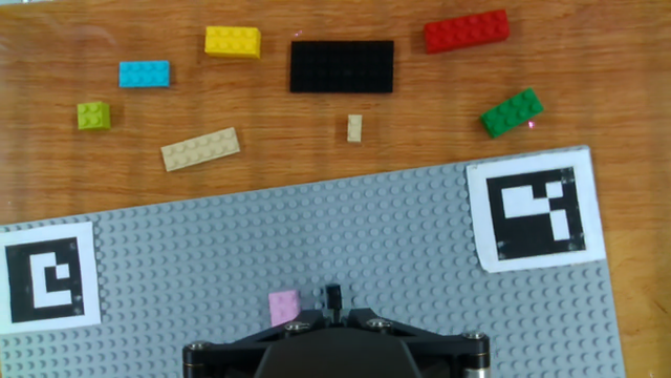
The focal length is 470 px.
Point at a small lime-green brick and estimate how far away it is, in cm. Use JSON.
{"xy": [94, 110], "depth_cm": 30.2}
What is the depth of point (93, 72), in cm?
31.6
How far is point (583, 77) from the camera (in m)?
0.285
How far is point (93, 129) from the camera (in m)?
0.309
